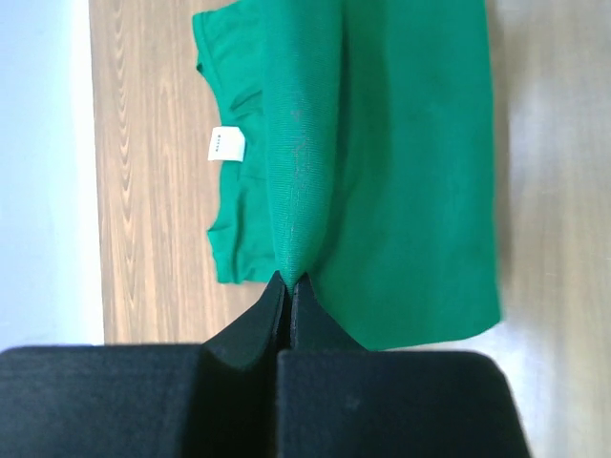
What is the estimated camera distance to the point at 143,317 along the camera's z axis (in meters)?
0.420

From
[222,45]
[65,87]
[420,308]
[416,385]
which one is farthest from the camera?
[65,87]

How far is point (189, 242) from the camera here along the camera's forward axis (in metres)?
0.373

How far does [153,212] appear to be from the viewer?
0.401 m

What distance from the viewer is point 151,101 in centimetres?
39.6

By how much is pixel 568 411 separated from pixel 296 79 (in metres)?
0.234

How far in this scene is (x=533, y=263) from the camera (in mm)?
218

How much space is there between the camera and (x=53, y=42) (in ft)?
1.471

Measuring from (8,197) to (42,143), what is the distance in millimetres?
75

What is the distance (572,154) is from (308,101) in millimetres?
156

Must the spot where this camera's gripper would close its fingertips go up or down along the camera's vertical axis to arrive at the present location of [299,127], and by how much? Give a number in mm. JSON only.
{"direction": "up", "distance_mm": 61}

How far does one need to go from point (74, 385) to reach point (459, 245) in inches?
8.20

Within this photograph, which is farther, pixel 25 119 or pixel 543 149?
pixel 25 119

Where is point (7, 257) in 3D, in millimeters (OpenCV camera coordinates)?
(-335, 26, 412)

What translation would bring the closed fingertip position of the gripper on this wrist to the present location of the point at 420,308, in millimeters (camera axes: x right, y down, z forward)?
(67, 22, 51)

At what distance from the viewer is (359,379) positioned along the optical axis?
0.032 meters

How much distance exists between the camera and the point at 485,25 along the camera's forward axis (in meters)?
0.216

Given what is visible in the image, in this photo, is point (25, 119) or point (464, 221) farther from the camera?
point (25, 119)

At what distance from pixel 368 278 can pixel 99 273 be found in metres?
0.401

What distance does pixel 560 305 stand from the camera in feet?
0.693

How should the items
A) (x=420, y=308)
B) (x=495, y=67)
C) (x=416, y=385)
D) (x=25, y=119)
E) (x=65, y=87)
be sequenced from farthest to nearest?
(x=65, y=87), (x=25, y=119), (x=495, y=67), (x=420, y=308), (x=416, y=385)

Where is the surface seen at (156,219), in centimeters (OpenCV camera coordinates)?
(-16.3, -1.5, 40.0)

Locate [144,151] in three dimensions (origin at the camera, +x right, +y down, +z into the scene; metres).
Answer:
(-0.178, -0.090, 0.405)

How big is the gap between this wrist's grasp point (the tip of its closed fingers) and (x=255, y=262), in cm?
17.5

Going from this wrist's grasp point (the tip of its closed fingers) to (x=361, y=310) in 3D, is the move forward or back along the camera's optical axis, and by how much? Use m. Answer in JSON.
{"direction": "forward", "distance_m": 0.040}

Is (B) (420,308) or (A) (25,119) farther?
(A) (25,119)

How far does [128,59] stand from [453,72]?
14.27 inches
